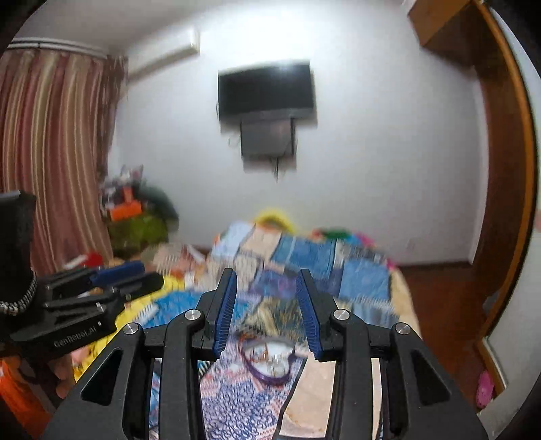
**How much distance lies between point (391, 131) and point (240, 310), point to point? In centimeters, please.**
159.3 cm

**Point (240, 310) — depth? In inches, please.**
19.0 in

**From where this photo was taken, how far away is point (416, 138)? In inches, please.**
48.2 in

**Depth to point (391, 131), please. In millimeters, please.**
1267 mm

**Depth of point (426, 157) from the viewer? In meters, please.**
1.245 m

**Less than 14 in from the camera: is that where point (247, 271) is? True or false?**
false

